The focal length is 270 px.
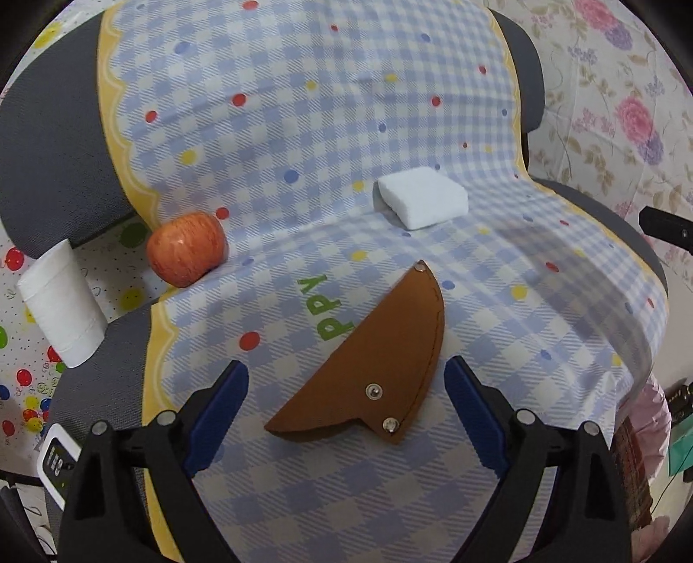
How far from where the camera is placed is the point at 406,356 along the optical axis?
0.450 feet

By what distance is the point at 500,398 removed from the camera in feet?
0.251

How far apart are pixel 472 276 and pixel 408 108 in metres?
0.232

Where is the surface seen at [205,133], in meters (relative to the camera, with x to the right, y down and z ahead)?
(-0.127, -0.144, 0.186)

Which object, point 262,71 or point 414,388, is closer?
point 414,388

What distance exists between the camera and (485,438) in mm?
69

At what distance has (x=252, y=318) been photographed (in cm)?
18.6

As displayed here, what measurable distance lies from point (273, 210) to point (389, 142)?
16.6 cm

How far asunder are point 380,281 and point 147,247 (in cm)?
21.3

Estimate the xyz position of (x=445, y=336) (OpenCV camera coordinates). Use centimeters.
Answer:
(5.9, 2.6, 15.1)

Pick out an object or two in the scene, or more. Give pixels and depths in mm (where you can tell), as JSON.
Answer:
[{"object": "blue checked cloth", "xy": [303, 130], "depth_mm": 228}, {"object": "display", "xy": [59, 461]}, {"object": "red apple", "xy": [186, 249], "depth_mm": 202}, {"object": "white foam block", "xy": [422, 197], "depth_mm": 245}, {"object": "white paper roll", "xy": [61, 299]}, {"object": "black armrest", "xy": [667, 228]}]

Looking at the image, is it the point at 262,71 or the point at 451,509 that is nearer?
the point at 451,509

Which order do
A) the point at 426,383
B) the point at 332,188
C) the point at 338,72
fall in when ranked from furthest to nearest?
the point at 332,188, the point at 338,72, the point at 426,383

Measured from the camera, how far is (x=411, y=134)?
297 millimetres

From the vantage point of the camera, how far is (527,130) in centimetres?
34.8

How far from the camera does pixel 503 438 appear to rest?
0.061 metres

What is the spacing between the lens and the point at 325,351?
159 millimetres

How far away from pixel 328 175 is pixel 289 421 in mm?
252
